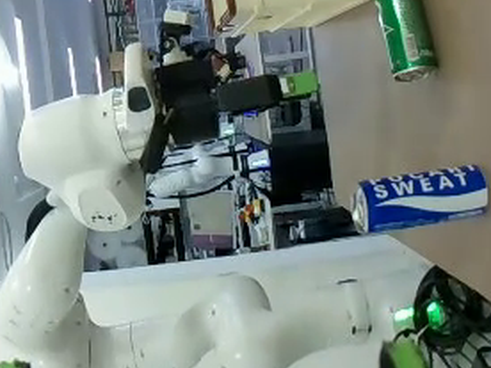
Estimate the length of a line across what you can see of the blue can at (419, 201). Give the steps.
Real span ≈ 4.8 cm
Edge pixels: (415, 174), (423, 225)
Span in the image = sqrt((423 - 415)^2 + (225 - 174)^2) = 52 px
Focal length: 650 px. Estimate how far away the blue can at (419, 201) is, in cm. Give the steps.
Distance from the camera = focal length * real span / span in the image = 650 * 4.8 / 52 = 60.0 cm
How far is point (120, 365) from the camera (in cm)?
99.7
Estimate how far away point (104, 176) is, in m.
0.719
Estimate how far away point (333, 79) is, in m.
1.100
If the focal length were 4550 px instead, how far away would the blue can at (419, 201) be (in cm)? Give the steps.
Distance from the camera = focal length * real span / span in the image = 4550 * 4.8 / 52 = 420.0 cm
